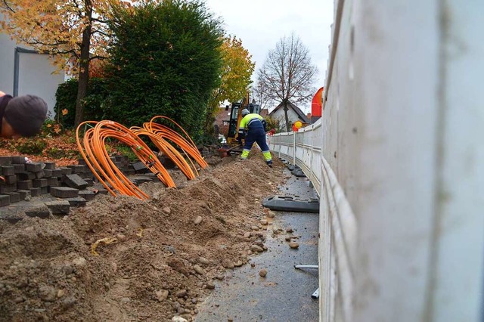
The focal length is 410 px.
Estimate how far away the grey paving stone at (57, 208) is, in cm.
513.7
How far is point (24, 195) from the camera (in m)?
6.06
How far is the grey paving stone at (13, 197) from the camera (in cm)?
582.8
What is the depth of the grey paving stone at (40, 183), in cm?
660.9
